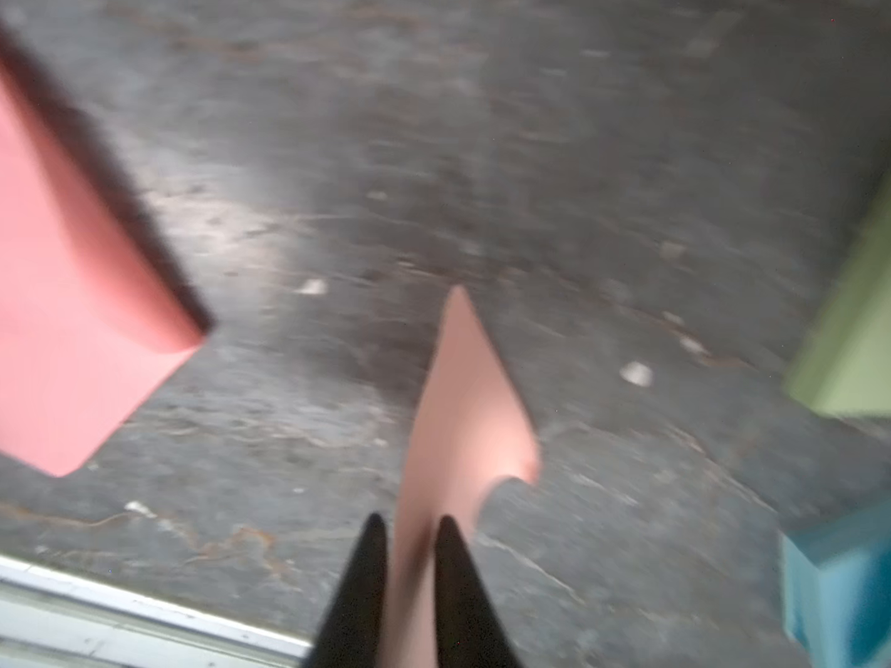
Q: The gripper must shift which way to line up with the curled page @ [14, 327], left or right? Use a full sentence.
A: From the hand's current position, the curled page @ [14, 327] is to the left.
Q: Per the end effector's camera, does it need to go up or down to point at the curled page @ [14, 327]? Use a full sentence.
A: In the wrist camera frame, the gripper points at the curled page @ [14, 327] by going up.
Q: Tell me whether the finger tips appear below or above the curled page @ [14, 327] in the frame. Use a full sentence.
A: In the frame, the finger tips are below the curled page @ [14, 327].
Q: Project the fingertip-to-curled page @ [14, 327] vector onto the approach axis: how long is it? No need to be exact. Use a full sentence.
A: Along where the gripper points, the separation between its tips and the curled page @ [14, 327] is 20mm.
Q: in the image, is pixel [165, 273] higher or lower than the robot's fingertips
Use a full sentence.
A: Pixel [165, 273] is higher in the image.
